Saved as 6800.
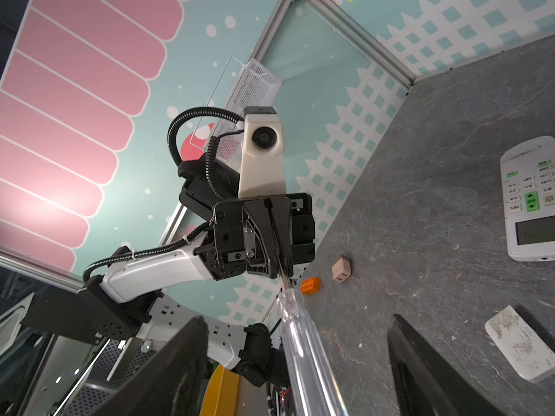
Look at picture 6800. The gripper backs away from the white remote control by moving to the left.
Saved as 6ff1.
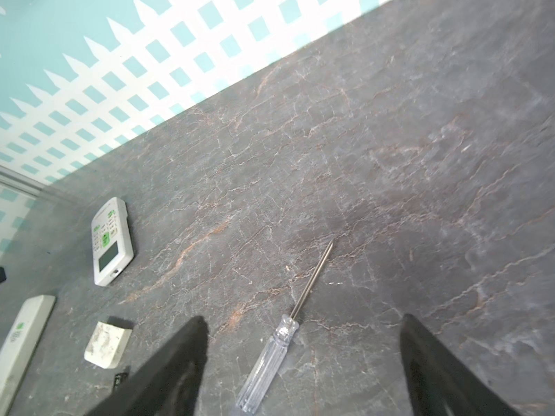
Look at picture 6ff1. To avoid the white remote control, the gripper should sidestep right.
